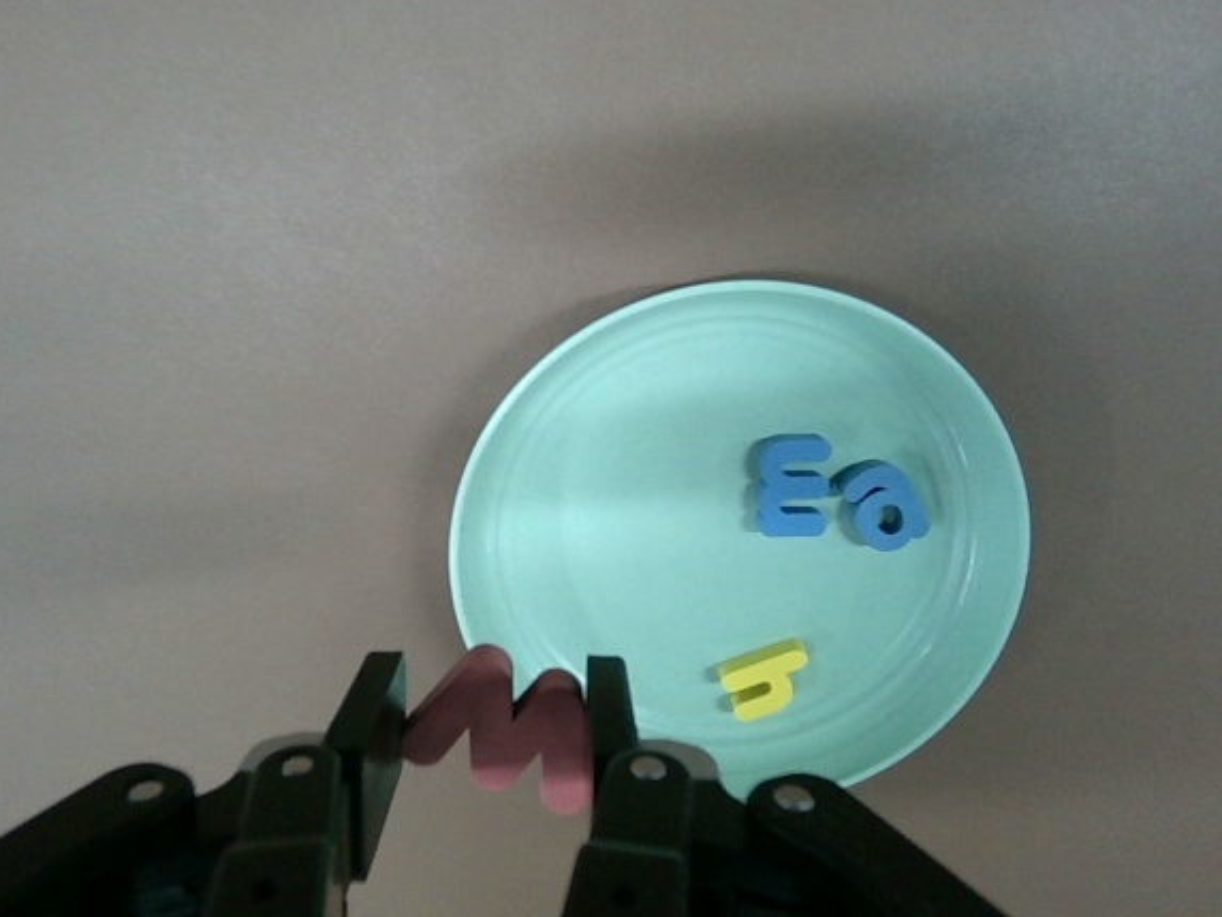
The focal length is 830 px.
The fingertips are 152 mm off the table.
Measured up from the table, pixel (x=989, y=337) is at 0 mm.
